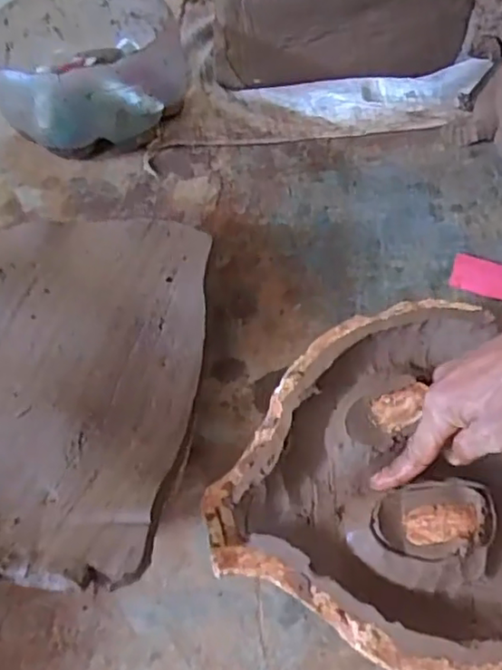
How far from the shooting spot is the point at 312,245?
65.0 centimetres

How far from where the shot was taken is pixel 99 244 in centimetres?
56.8

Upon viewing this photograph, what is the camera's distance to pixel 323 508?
447mm

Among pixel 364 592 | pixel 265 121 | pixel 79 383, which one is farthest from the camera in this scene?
pixel 265 121

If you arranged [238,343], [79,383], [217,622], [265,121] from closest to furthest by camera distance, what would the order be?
[217,622], [79,383], [238,343], [265,121]

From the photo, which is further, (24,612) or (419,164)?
(419,164)

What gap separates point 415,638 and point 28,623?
278 mm

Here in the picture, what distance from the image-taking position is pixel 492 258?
24.04 inches

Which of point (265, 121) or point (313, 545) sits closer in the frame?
point (313, 545)

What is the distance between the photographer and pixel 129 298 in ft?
1.74

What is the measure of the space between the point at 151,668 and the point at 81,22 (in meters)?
0.80

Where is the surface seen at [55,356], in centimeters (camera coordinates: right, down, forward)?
(-16.0, 1.7, 50.6)

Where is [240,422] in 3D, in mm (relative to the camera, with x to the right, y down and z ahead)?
(-9, 76, 535)

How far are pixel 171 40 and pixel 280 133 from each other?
0.558ft

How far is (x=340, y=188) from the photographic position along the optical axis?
694mm

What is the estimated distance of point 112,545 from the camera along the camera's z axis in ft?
1.34

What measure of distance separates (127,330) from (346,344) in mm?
187

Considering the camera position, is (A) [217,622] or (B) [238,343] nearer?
(A) [217,622]

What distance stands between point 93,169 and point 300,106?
0.914 feet

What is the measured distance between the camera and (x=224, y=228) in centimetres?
67.3

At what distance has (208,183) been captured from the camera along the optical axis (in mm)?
721

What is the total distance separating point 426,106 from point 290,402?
482 mm

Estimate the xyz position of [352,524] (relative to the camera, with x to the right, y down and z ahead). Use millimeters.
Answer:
(72, 133, 426)
